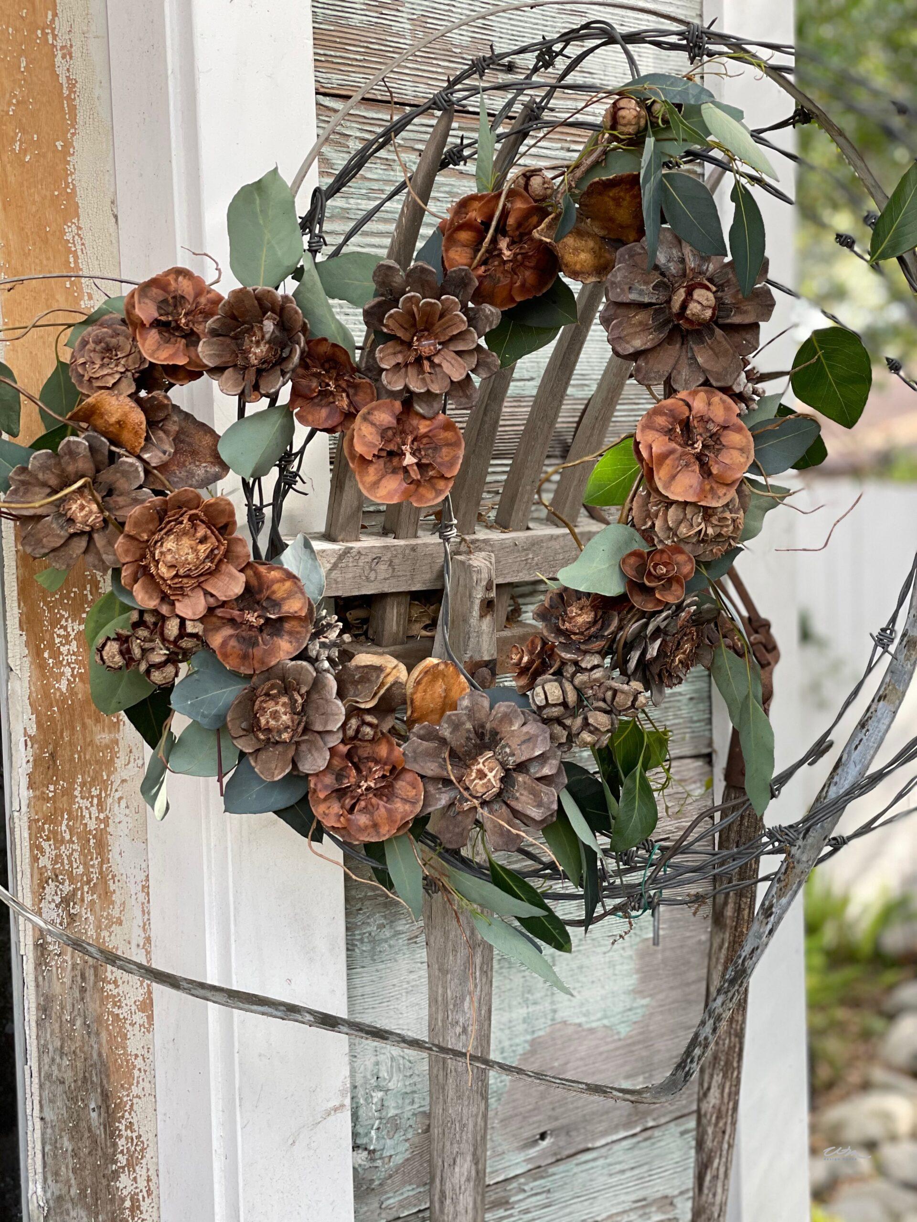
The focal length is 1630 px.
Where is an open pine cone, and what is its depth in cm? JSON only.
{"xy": [487, 771], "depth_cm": 88.5}
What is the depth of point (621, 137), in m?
0.908
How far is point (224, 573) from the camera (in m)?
0.870
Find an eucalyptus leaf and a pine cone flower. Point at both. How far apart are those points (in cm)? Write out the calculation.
Eucalyptus leaf: at (652, 193), depth ~ 87.5 cm
Pine cone flower: at (682, 314), depth ~ 91.1 cm
Gap across the image ~ 6.2 cm
Depth gap = 91.1 - 87.5 = 3.6 cm
Total distance = sqrt(gap across the image**2 + depth gap**2) = sqrt(6.2**2 + 3.6**2) = 7.2 cm
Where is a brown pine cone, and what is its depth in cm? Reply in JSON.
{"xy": [692, 522], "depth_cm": 89.7}
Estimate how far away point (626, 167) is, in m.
0.910
